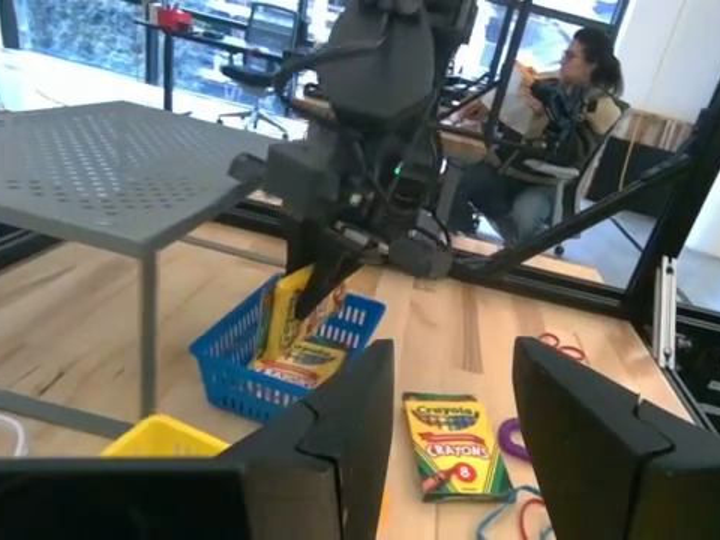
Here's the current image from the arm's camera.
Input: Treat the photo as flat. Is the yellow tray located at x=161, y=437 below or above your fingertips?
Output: In the photo, the yellow tray located at x=161, y=437 is below the fingertips.
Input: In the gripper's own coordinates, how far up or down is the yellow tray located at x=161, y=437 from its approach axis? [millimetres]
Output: You'd move 130 millimetres down.
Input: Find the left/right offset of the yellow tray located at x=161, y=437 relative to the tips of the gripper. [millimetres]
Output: Close to 160 millimetres left.
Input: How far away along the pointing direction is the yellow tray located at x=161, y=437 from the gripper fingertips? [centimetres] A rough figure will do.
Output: Close to 14 centimetres.
